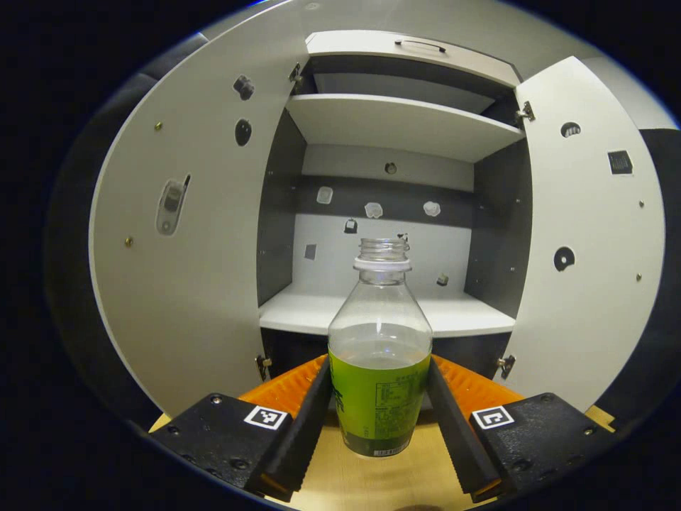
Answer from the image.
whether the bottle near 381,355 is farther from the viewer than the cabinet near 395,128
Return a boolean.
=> false
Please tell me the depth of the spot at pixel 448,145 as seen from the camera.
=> 45.3 cm
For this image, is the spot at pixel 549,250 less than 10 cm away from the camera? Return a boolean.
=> false
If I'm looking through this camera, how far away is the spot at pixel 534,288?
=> 26.2 cm
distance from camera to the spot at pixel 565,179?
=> 18.9 cm
